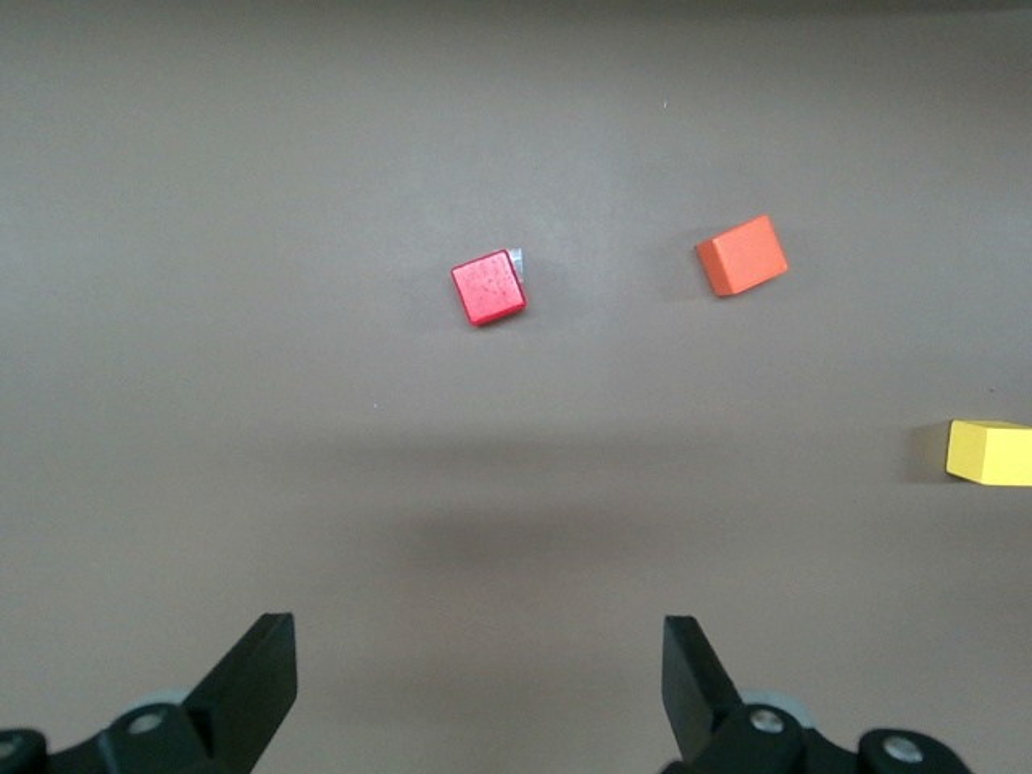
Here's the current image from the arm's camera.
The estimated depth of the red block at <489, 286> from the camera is 50.9 cm.
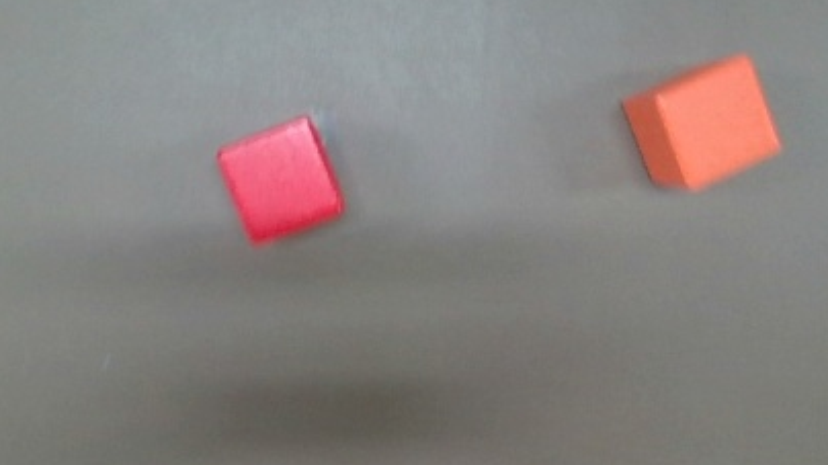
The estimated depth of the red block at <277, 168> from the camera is 38.6 cm.
